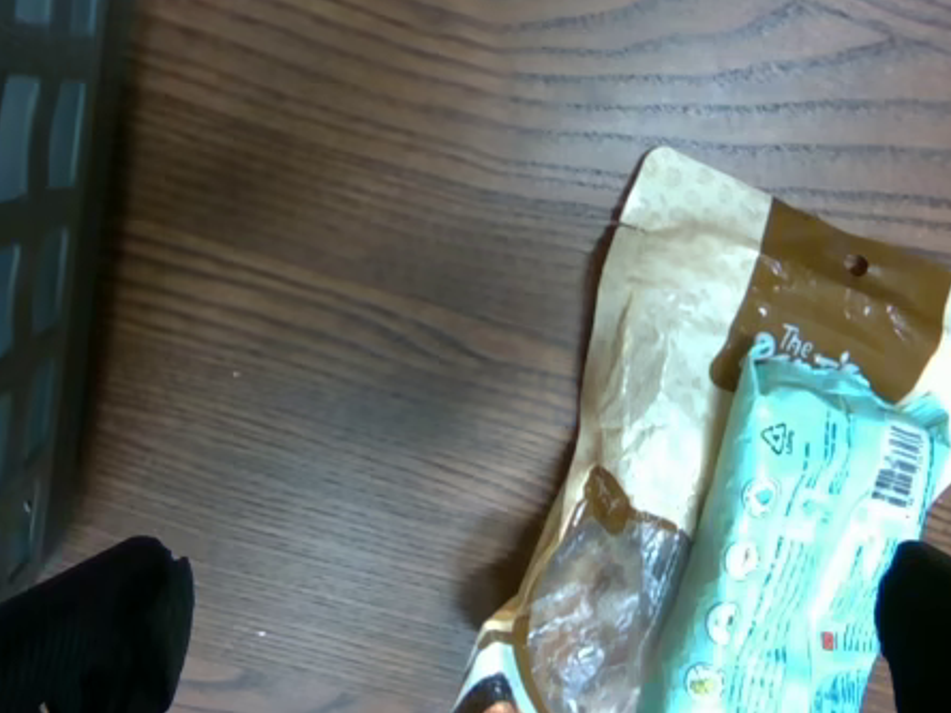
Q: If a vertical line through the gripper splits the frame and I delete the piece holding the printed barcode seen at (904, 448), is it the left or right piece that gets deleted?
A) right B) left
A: A) right
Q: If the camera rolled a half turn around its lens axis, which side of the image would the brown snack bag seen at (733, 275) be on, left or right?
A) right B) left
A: B) left
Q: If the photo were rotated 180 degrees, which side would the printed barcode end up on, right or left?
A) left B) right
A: A) left
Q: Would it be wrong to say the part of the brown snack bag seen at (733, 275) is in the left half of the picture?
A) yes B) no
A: A) yes
